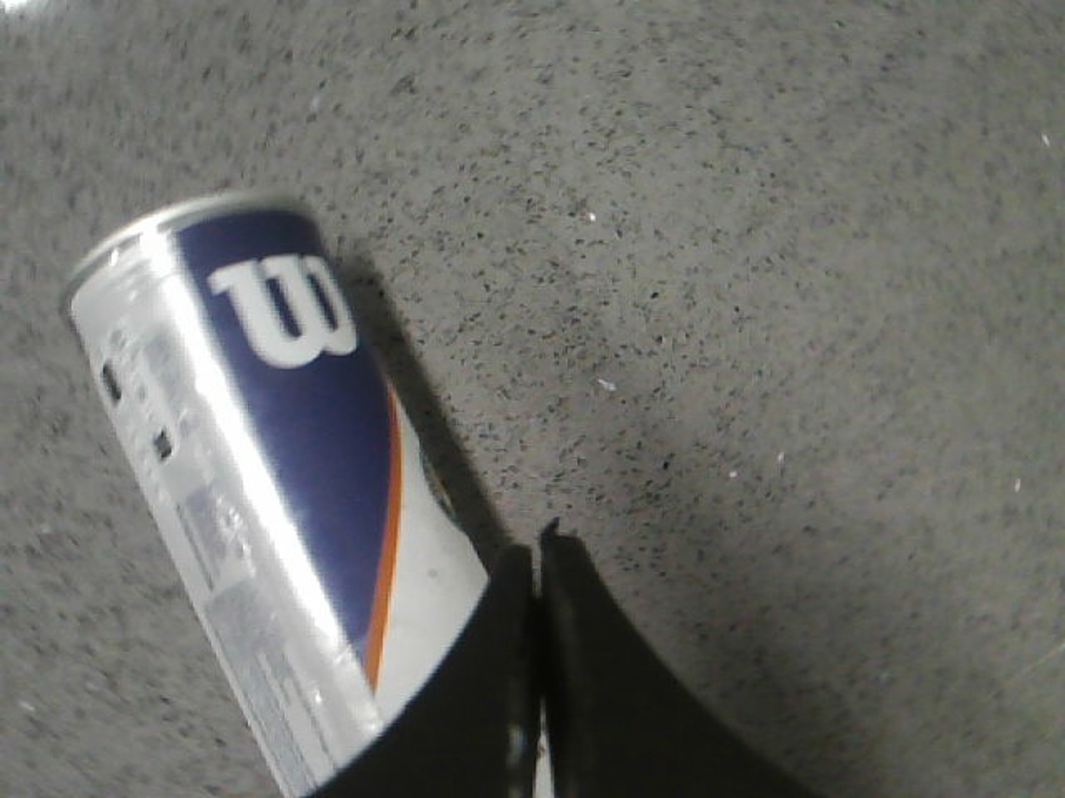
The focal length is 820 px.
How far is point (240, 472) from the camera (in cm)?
18.9
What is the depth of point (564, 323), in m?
0.286
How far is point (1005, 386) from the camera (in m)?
0.291
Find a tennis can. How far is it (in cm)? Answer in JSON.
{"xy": [268, 482], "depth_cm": 18.9}
